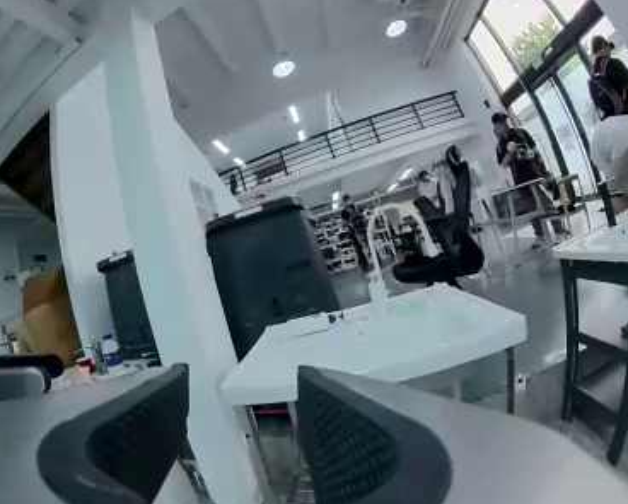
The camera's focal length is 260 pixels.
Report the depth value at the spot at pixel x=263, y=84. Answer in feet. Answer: 18.7
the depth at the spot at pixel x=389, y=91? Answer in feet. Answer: 20.0
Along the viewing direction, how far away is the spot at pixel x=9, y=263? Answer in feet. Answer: 6.6
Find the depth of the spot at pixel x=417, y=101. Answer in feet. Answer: 19.9
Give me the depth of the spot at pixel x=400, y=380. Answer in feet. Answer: 1.7
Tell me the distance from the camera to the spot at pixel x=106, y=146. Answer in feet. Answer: 4.9
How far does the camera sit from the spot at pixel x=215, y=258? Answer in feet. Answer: 3.9
